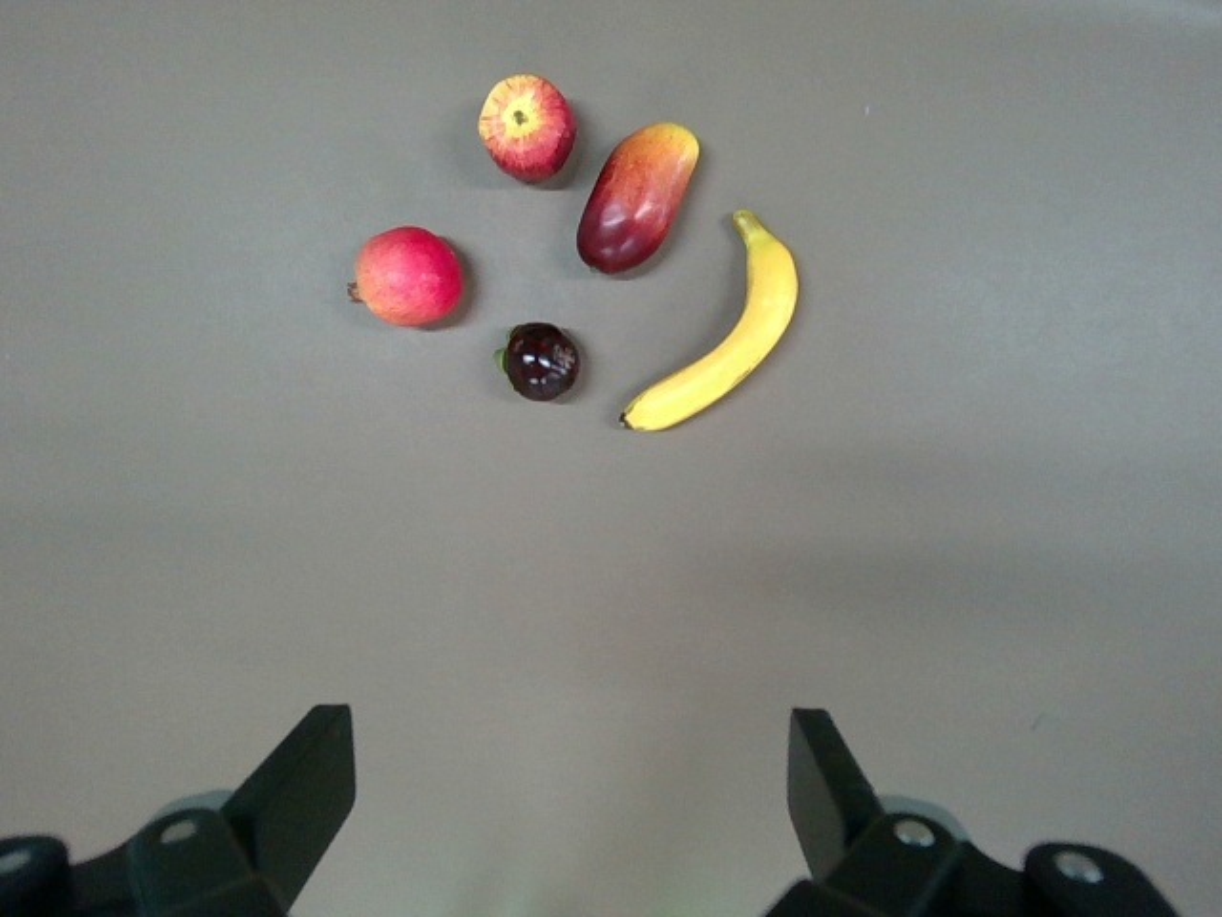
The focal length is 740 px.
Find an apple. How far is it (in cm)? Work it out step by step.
Location: (527, 125)
Endpoints: (489, 150), (568, 103)
Apparent size = sqrt((568 - 489)^2 + (150 - 103)^2) = 92 px
Physical size: about 6.6 cm
Distance from the camera = focal length * physical size / apparent size = 740 * 6.6 / 92 = 53.1 cm
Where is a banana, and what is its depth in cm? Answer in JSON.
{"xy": [690, 390], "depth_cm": 57.4}
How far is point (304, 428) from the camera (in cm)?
63.7
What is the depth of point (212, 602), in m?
0.67
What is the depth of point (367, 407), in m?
0.63
